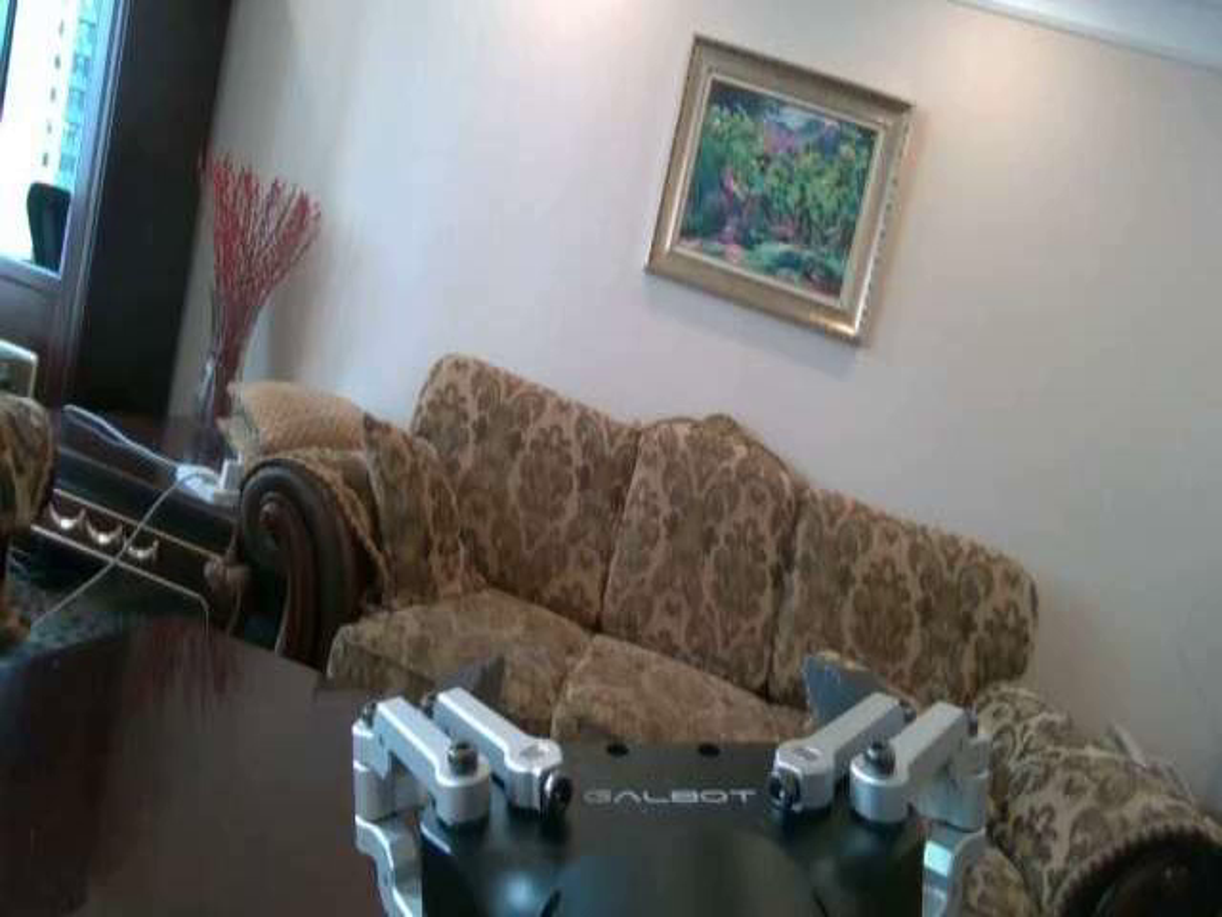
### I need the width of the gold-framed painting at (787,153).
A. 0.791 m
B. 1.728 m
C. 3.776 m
A

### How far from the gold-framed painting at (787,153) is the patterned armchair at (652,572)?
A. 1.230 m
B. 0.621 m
A

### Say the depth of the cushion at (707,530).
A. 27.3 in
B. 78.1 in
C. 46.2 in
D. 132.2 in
B

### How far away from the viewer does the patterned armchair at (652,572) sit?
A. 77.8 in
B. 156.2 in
A

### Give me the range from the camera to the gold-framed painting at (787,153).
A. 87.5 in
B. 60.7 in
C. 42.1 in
A

